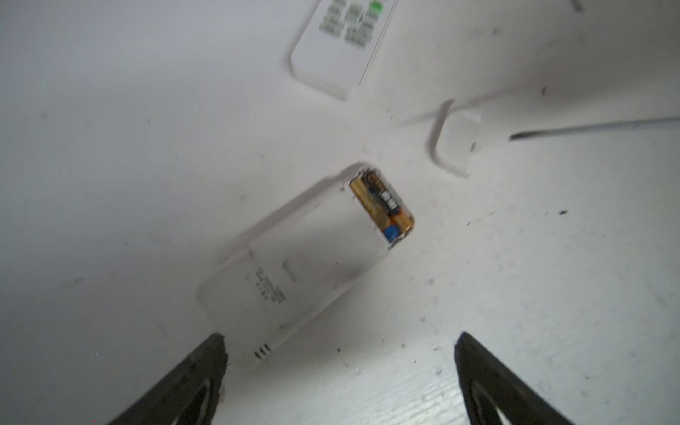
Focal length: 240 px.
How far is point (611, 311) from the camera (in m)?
0.16
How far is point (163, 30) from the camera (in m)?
0.19
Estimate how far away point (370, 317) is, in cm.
14.8
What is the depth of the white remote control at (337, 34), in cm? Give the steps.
Actual span ≈ 5.4 cm
Edge pixels: (310, 21), (374, 53)
Apparent span = √((374 − 310)² + (53 − 21)²) = 72 px
Depth = focal length × actual span / apparent span = 240 × 5.4 / 72 = 18.0 cm
